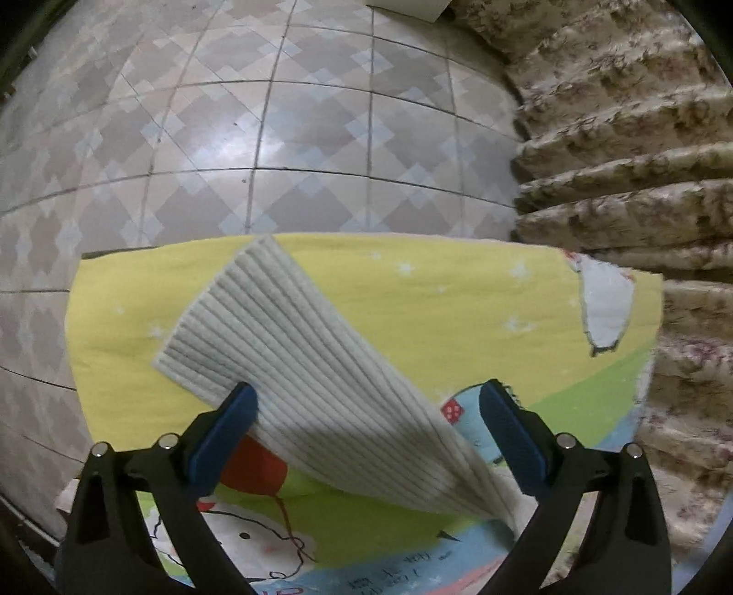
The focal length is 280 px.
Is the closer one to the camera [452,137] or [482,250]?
[482,250]

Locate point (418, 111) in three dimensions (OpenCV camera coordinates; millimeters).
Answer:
(176, -646, 795)

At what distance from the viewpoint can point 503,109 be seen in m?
0.874

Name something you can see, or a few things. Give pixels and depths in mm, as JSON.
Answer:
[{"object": "quilt", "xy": [435, 293], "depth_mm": 180}, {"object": "sleeve", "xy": [298, 347], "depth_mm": 139}, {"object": "tiled floor", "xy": [228, 137], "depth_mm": 654}]

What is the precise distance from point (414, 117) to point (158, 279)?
94.0cm

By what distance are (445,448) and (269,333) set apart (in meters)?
0.120

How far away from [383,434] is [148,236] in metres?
0.822

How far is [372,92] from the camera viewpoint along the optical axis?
2.450 feet

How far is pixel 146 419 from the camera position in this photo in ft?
0.394

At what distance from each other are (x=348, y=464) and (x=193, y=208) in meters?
0.770

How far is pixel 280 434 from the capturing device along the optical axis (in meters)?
0.135

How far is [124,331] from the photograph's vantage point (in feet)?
0.396

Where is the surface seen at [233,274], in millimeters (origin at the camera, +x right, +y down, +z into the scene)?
(-68, -13, 131)

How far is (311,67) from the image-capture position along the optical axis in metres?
0.683

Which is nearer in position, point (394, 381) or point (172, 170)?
point (394, 381)

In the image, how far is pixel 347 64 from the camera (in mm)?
708

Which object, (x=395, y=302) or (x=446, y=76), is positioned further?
(x=446, y=76)

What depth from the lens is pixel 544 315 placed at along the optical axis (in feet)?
0.700
